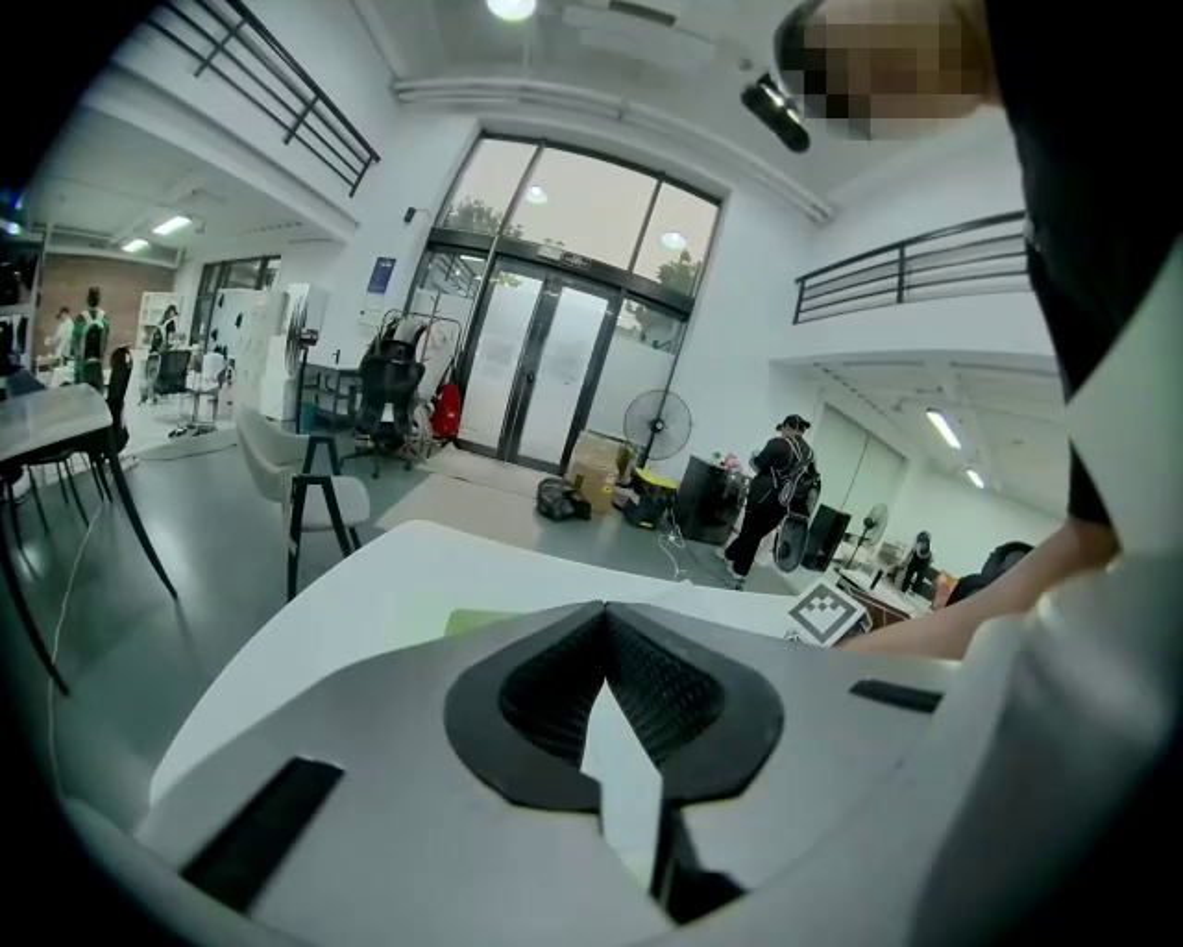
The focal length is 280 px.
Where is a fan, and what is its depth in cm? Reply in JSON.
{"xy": [658, 415], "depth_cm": 304.5}
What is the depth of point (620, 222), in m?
2.828
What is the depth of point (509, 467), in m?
3.243
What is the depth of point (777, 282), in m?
2.926
